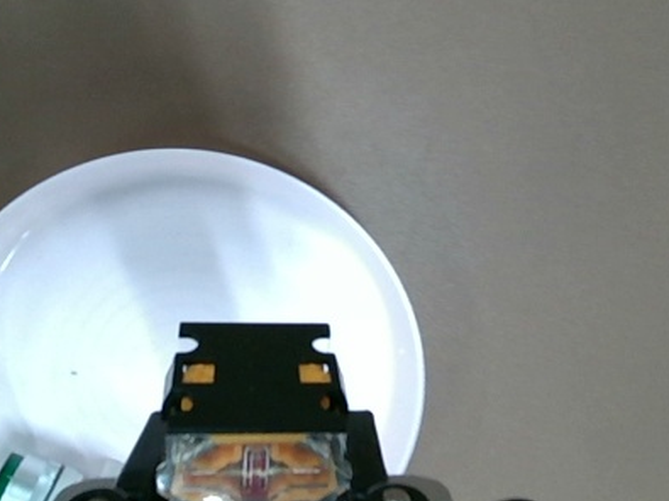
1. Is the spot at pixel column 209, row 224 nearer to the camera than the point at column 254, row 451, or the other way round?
point at column 254, row 451
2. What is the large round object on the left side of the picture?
It is a white plate.
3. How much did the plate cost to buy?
Can't tell from the photo.
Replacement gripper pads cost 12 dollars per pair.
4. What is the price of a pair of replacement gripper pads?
A pair of replacement gripper pads costs 12 dollars.
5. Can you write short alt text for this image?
A robot gripper seen from above, reaching over a round white dish on a plain brownish surface.
